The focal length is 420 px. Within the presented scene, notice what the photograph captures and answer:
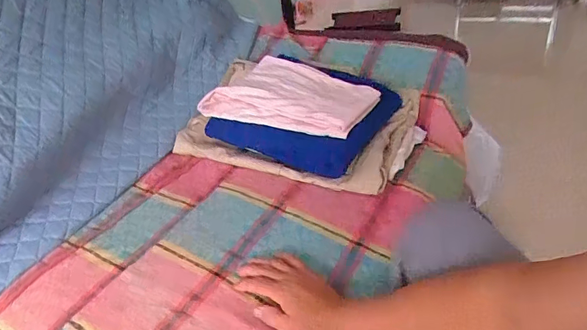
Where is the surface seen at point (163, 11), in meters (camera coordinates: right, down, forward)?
(-0.306, -0.362, 0.986)

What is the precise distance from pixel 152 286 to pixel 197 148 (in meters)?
0.346

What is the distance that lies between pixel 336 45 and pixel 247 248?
65.4cm

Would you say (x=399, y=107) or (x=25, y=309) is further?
(x=399, y=107)

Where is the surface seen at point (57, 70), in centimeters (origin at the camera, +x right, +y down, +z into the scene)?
(-44.6, -17.8, 78.4)

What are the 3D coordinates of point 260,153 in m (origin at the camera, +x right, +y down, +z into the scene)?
(-0.067, -0.024, 0.858)

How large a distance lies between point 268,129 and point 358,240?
0.291 metres

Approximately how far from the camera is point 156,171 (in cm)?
87.9

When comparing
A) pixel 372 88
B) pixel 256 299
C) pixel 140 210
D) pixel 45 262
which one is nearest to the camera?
pixel 256 299

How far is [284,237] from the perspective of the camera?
2.254 feet

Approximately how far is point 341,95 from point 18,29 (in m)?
0.611

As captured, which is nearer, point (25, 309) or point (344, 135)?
point (25, 309)

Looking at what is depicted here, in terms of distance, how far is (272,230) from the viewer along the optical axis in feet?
2.309

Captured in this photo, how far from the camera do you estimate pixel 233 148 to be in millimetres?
879

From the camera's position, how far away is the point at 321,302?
559 mm

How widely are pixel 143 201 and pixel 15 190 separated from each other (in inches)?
8.42

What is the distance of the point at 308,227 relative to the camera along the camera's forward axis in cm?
71.0

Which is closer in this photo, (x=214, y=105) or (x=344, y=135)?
(x=344, y=135)

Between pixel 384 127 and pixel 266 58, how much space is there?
1.221ft

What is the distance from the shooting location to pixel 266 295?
1.938 ft

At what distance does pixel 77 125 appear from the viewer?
0.800m

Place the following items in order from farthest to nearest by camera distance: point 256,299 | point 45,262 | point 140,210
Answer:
1. point 140,210
2. point 45,262
3. point 256,299

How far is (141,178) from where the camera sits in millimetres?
864
